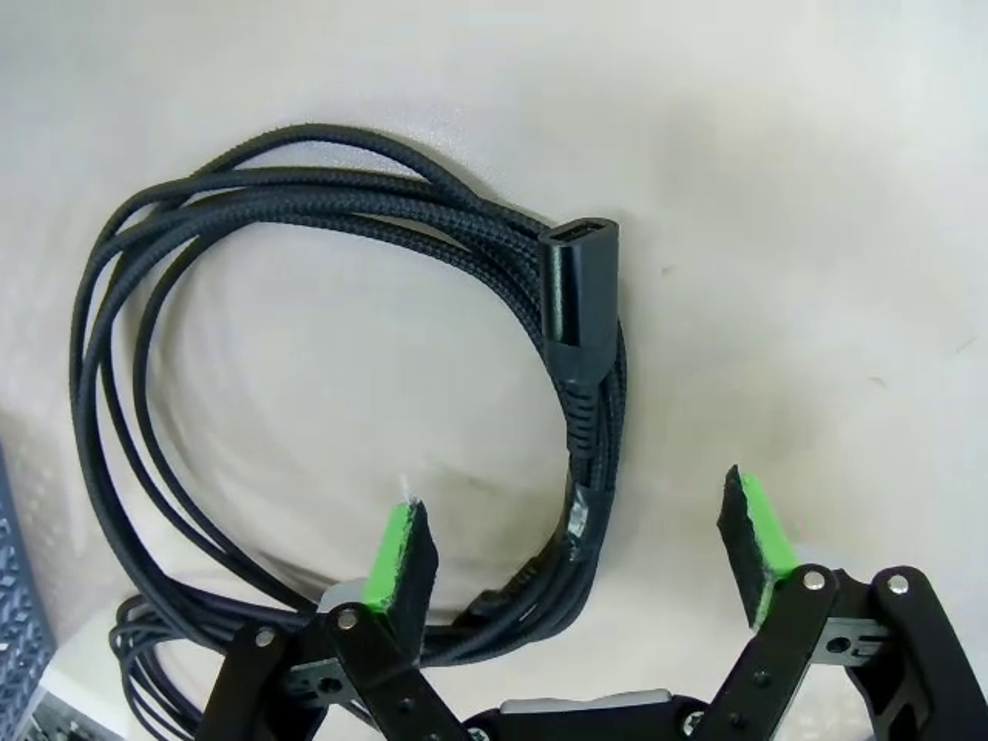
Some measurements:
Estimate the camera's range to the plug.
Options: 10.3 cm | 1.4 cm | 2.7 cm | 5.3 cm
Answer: 10.3 cm
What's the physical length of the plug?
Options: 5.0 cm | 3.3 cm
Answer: 3.3 cm
